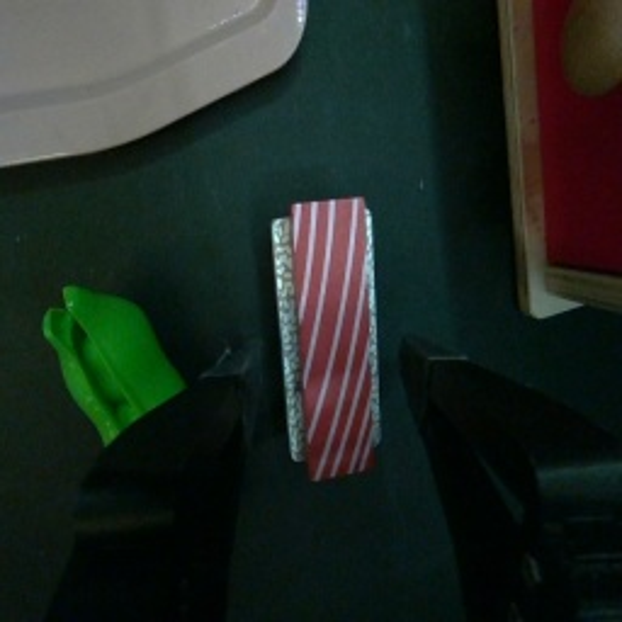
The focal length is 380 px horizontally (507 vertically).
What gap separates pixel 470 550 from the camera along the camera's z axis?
101 mm

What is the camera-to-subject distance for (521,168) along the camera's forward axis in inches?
5.97

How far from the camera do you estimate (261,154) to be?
0.145m

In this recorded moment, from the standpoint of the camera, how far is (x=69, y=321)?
11.9 centimetres

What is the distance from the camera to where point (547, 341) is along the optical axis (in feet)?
0.568

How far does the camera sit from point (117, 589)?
0.215 feet

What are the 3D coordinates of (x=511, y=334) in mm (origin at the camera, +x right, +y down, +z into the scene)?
(89, 8, 170)

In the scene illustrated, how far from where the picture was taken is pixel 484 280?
16.5 centimetres

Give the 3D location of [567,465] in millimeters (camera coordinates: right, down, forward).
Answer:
(48, 22, 72)

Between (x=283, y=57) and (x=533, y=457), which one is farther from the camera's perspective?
(x=283, y=57)

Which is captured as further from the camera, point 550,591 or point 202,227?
point 202,227

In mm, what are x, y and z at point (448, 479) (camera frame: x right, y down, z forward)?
(40, 38, 112)

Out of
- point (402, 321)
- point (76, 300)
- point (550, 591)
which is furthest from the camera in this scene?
point (402, 321)

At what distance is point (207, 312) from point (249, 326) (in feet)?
0.054

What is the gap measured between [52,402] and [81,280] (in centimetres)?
3.6

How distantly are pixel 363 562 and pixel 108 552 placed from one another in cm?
12.5

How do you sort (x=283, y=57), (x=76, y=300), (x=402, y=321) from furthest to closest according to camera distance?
(x=402, y=321)
(x=283, y=57)
(x=76, y=300)

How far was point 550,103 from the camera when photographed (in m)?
0.140

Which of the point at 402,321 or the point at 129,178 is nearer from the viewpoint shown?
the point at 129,178

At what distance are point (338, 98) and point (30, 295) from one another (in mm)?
127

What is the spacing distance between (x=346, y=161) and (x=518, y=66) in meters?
0.071

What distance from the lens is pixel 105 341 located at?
0.389ft
